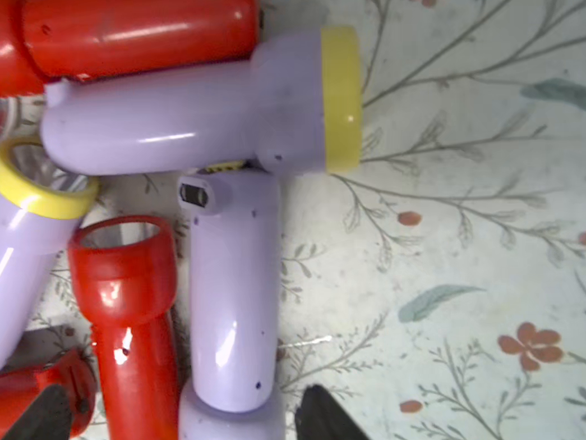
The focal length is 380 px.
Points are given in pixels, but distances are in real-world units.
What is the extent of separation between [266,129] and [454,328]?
0.112 m

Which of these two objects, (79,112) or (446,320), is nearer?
(79,112)

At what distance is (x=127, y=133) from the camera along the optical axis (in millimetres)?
128

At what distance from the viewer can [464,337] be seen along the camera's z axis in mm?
180

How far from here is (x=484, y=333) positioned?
17.9cm

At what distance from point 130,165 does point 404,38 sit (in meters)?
0.112

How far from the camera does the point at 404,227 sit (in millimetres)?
169

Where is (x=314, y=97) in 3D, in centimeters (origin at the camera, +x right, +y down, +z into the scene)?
(0.5, -3.4, 11.5)

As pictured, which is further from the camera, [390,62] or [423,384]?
[423,384]

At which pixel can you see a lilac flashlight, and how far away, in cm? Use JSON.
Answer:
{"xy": [235, 292], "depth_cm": 14.3}

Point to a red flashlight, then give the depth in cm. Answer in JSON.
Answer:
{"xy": [132, 357], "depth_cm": 15.0}

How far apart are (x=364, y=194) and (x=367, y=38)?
5.6cm

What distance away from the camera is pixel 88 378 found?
0.614 feet

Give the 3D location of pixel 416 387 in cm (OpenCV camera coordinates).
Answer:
(4.9, 6.6, 18.7)

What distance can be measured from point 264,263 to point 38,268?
0.340 feet

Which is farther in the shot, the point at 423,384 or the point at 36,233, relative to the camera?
the point at 423,384

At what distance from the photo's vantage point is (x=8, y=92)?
128 mm

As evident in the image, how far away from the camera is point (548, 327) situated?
17.8 centimetres

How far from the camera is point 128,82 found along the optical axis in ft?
0.418
